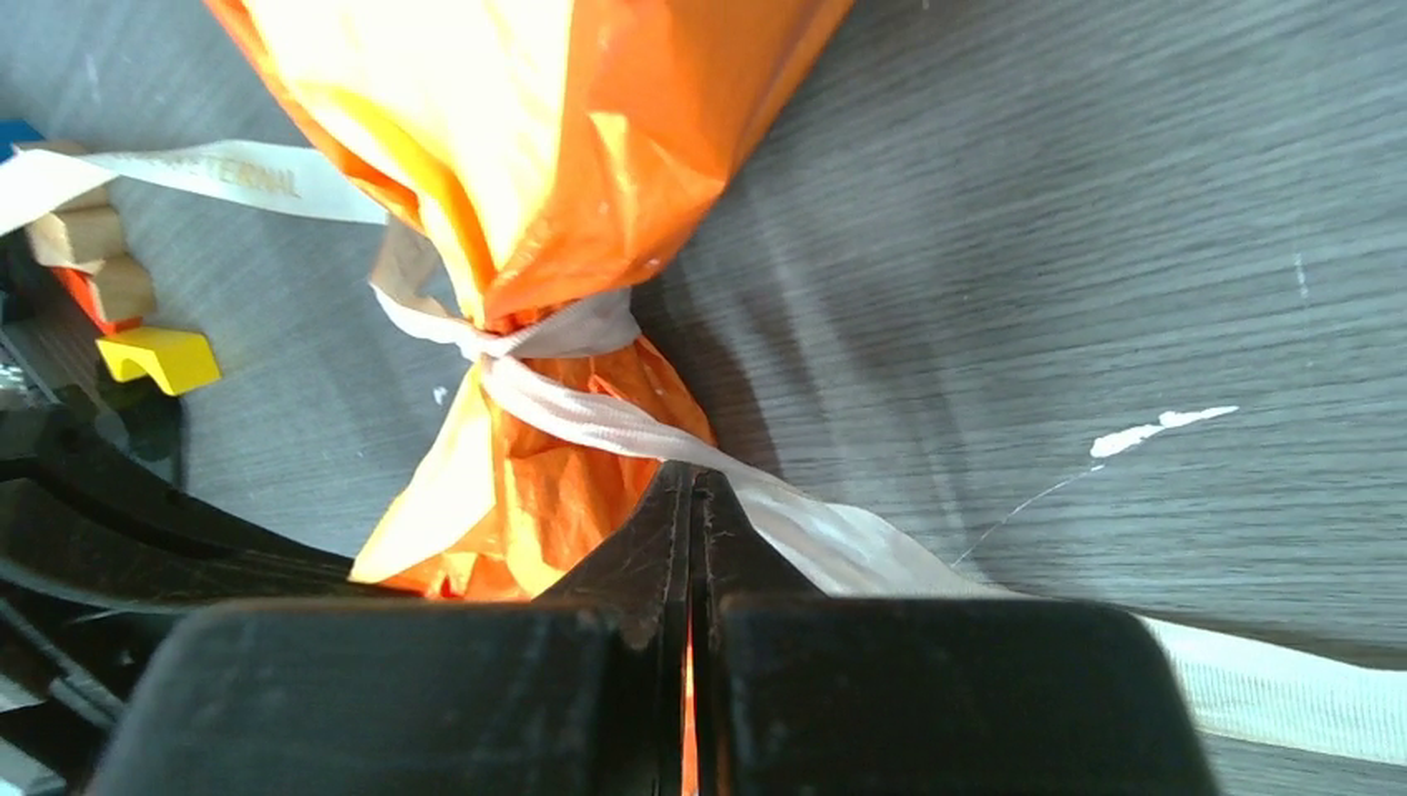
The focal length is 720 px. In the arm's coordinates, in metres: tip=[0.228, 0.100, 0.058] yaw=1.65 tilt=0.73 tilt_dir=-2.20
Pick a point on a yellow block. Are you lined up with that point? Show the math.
Yellow block: at (168, 355)
Where the gripper would land if lowered vertically: (800, 401)
Gap right in the image ≈ -0.341 m
Gap up in the image ≈ -0.054 m, ignoring height (the point only appears above the landing spot because of the viewpoint)
Image right, in the arm's axes = (cos(yaw), sin(yaw)) = (cos(1.65), sin(1.65)) = (-0.079, 0.997)
Image up, in the arm's axes = (-sin(yaw), cos(yaw)) = (-0.997, -0.079)
Move = gap right · image right + gap up · image up = -0.341 · (-0.079, 0.997) + (-0.054) · (-0.997, -0.079) = (0.081, -0.336) m
New position = tip + move = (0.228, 0.100) + (0.081, -0.336) = (0.309, -0.236) m
Length of the move = √(0.081² + (-0.336)²) = 0.346 m
Lined up (within 0.02 m)? 0.346 ≥ 0.02, so no
